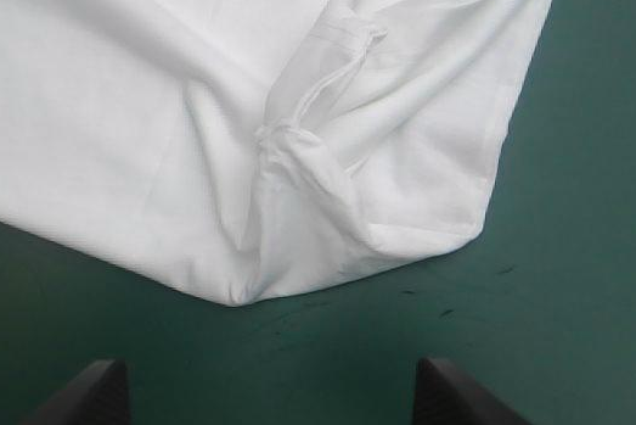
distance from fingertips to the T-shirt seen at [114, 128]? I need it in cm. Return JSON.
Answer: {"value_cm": 23.4}
